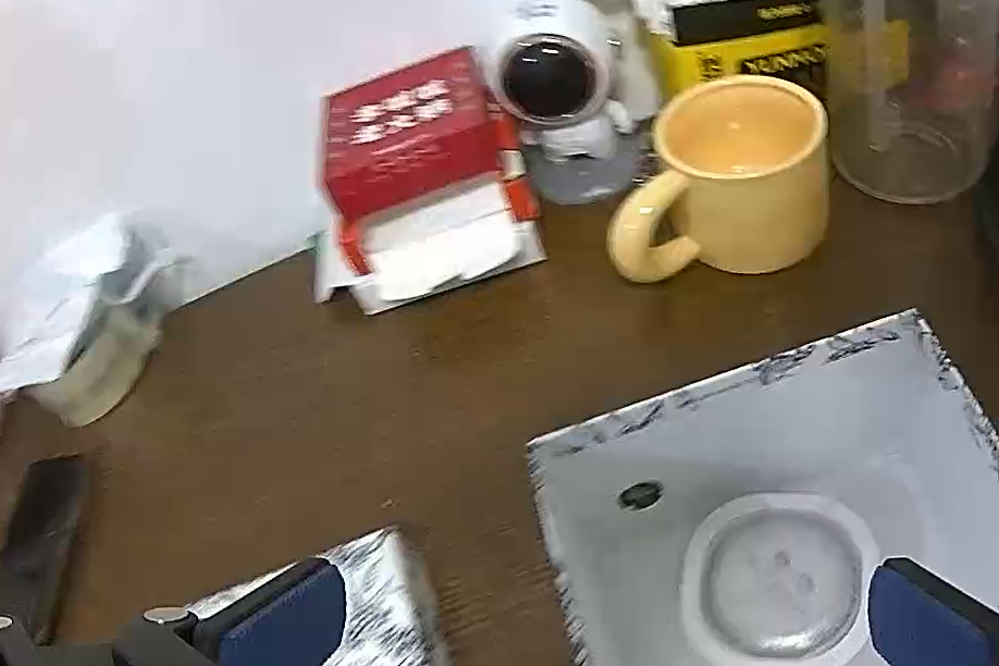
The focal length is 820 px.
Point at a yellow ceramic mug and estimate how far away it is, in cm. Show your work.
Pixel: (739, 147)
Edges: (649, 180), (828, 173)
Apparent span = √((828 − 649)² + (180 − 173)²) = 179 px
True span ≈ 9.3 cm
Depth = focal length × true span / apparent span = 820 × 9.3 / 179 = 42.6 cm
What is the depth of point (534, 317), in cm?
45.4
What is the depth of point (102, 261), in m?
0.475
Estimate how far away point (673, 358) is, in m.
0.415
